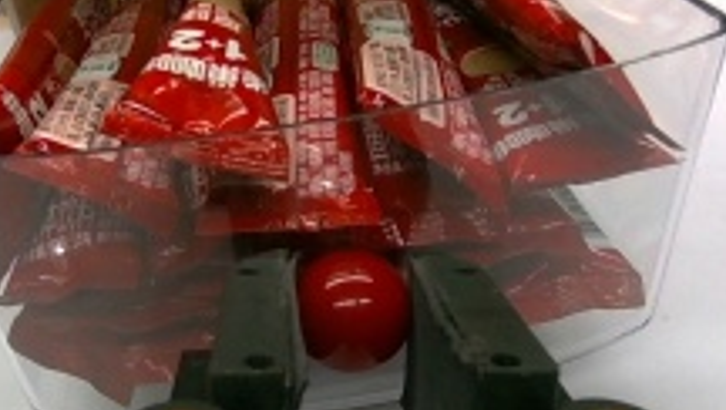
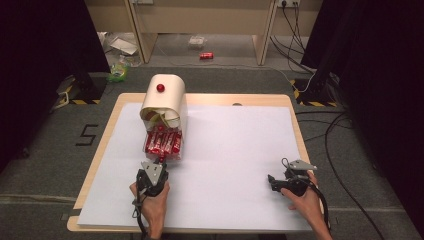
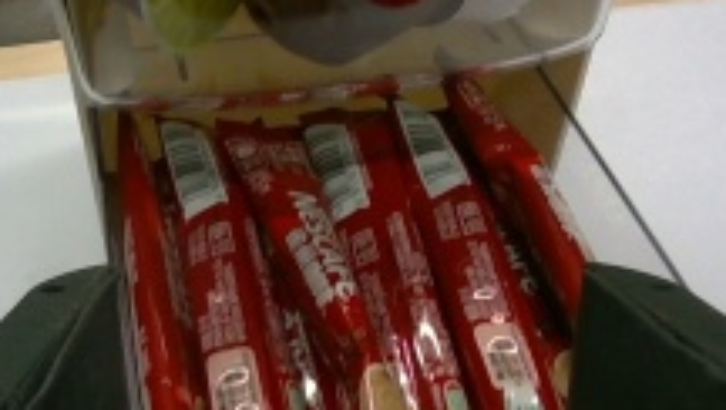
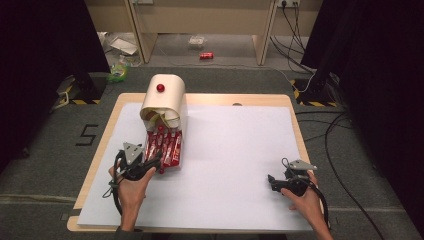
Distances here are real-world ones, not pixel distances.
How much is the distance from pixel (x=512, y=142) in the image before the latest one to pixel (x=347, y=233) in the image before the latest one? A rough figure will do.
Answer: 50 millimetres
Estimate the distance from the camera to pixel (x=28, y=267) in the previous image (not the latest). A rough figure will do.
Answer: It's about 260 millimetres away.
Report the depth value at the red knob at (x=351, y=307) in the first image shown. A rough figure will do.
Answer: I'd estimate 95 millimetres.
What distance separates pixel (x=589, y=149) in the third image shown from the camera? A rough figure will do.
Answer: Roughly 334 millimetres from the viewpoint.
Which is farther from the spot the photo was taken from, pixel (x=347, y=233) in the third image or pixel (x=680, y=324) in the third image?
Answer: Looks like pixel (x=347, y=233) in the third image.
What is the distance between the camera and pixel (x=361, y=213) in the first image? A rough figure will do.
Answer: The depth is 102 millimetres.
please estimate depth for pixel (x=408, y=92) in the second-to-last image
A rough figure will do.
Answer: Estimated at 224 millimetres.
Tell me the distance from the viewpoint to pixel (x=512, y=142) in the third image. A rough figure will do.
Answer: About 198 millimetres from the camera.
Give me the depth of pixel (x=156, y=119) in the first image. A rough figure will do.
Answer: 117 millimetres, roughly.
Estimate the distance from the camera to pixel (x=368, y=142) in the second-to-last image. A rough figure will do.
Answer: It's about 206 millimetres away.
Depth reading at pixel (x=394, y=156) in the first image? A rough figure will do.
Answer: It's about 100 millimetres away.
